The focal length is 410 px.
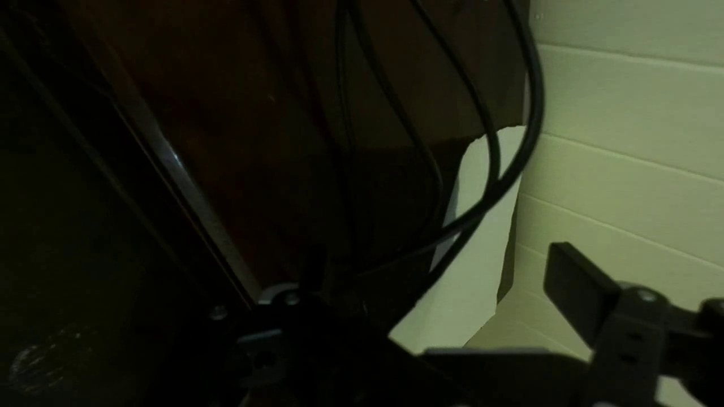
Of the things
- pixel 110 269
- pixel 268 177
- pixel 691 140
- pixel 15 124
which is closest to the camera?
pixel 268 177

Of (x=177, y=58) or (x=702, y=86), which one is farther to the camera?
(x=702, y=86)

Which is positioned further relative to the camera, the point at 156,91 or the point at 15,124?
the point at 15,124

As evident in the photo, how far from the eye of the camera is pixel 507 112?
33.3cm

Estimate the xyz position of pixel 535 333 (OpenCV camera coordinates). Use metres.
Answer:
(0.235, 0.176, 0.569)

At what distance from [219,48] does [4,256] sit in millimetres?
328

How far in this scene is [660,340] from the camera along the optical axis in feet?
0.298

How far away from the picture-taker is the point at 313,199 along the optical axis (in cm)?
22.0

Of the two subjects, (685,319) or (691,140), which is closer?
(685,319)

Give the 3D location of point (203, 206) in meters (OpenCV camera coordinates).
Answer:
(-0.068, 0.000, 0.176)

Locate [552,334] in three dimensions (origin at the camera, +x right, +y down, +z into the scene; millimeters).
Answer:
(247, 169, 545)

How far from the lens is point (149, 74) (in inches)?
5.54

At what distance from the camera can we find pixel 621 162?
13.18 inches

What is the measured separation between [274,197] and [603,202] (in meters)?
0.309

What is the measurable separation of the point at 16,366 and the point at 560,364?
0.482 meters

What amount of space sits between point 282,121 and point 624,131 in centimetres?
27.0

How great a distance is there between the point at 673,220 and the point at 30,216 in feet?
1.739

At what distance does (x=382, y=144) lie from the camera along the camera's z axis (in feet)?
0.793

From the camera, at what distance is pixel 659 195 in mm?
331

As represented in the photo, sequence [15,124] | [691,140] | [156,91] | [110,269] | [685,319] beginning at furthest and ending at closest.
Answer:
[110,269], [15,124], [691,140], [156,91], [685,319]

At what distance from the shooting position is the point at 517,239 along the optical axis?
483 millimetres

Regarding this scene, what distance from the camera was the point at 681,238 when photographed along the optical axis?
0.341m

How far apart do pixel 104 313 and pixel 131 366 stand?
0.280 ft
